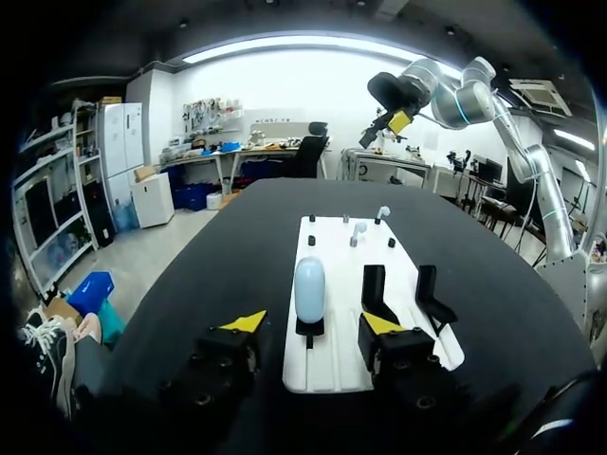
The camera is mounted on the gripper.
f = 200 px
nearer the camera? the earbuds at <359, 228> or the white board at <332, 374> the white board
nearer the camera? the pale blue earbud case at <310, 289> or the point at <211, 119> the pale blue earbud case at <310, 289>
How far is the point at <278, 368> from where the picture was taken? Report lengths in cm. 13.3 cm
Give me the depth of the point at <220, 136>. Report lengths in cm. 264.3 cm
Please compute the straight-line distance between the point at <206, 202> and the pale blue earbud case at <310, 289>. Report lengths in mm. 2856 mm
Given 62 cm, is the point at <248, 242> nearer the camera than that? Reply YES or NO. YES
